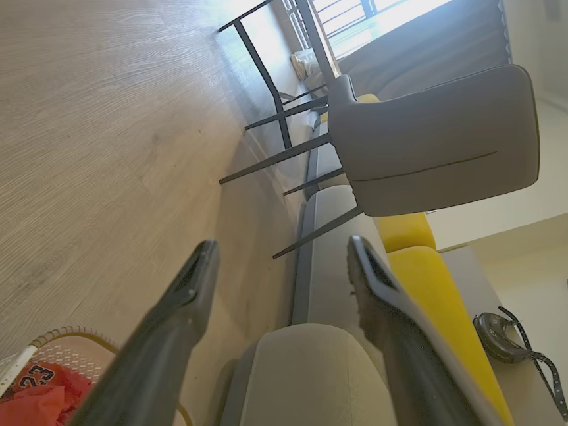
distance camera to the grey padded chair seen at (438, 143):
91 centimetres
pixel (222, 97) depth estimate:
140 centimetres
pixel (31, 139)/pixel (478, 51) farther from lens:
pixel (478, 51)
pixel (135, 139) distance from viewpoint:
82 centimetres
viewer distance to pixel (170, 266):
76 centimetres
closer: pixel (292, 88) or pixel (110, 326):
pixel (110, 326)
